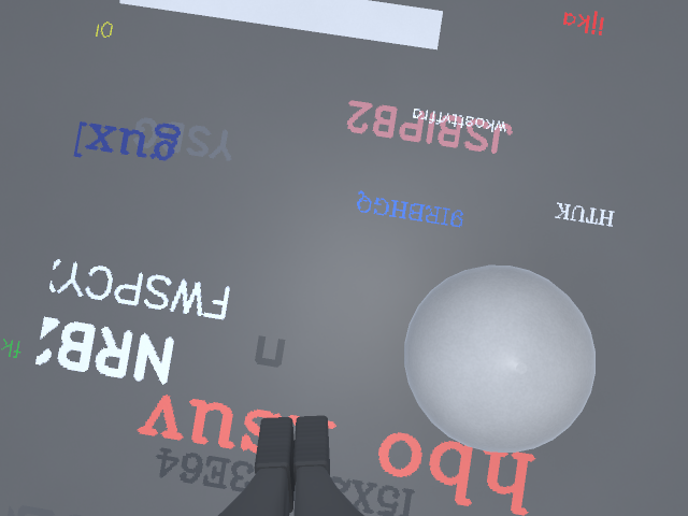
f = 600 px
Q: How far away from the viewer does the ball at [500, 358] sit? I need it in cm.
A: About 15.8 centimeters
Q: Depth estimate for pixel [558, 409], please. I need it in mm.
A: About 161 millimeters
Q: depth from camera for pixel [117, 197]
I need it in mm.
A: About 219 millimeters
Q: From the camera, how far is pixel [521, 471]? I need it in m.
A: About 0.211 meters
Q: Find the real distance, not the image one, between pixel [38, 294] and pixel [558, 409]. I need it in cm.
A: About 18.0 centimeters
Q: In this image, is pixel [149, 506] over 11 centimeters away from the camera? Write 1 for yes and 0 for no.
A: 1
